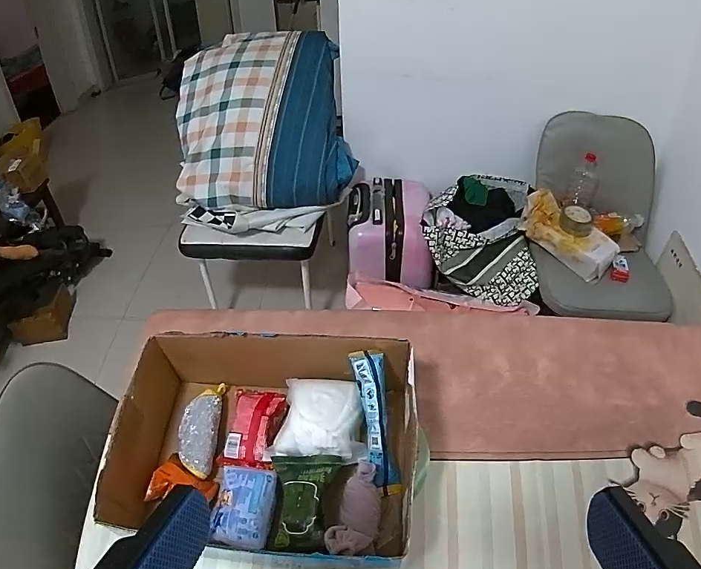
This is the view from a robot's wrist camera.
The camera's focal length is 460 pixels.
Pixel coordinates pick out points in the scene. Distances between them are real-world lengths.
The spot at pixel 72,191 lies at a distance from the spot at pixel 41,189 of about 0.78 meters.
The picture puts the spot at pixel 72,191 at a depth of 2.56 meters.
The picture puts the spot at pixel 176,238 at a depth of 2.08 meters.
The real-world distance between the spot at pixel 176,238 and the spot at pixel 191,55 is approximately 2.44 meters.
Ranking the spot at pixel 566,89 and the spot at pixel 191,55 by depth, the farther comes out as the spot at pixel 191,55.
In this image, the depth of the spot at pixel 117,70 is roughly 3.98 meters.
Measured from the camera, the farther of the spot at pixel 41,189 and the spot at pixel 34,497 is the spot at pixel 41,189.
